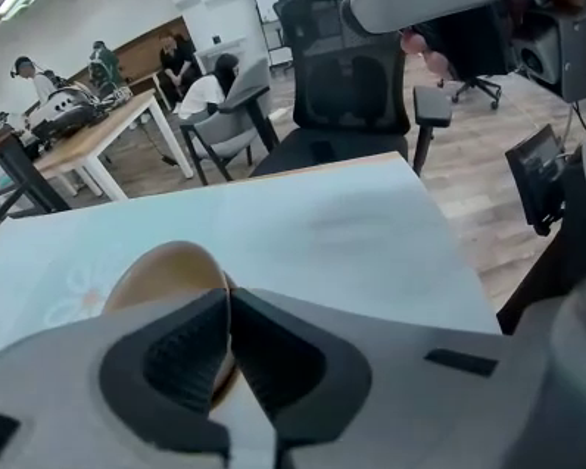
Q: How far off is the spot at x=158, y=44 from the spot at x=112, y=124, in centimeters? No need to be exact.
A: 332cm
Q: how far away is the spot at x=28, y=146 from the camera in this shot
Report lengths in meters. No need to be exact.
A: 0.71m
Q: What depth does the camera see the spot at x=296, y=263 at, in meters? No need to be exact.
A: 0.21m
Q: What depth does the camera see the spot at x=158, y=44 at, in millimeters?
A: 2384mm
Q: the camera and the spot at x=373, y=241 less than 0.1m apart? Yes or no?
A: no
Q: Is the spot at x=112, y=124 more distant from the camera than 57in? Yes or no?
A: no
